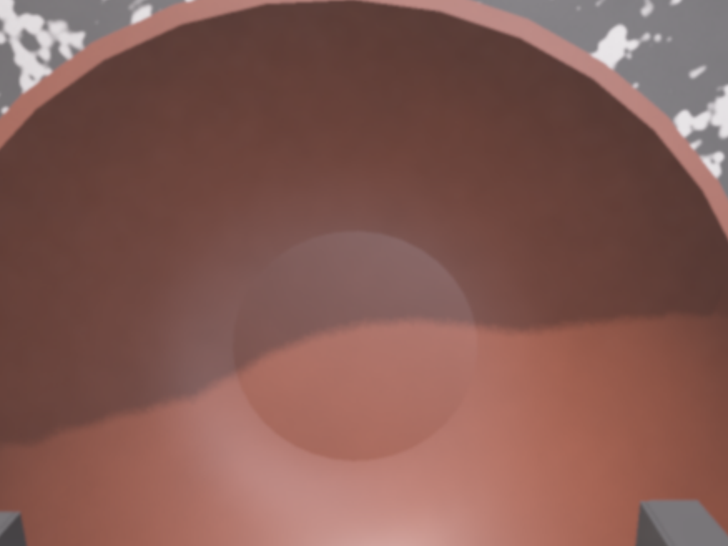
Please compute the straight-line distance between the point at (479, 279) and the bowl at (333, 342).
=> Straight line: 4.2 cm.
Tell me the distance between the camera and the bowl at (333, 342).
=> It's roughly 16.8 cm from the lens.
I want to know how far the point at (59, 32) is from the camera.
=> The point at (59, 32) sits about 15.6 cm away.
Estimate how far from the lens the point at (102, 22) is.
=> Depth: 15.5 cm.
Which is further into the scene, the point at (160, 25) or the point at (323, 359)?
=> The more distant is the point at (323, 359).
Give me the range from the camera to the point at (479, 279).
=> 16.2 cm or so.
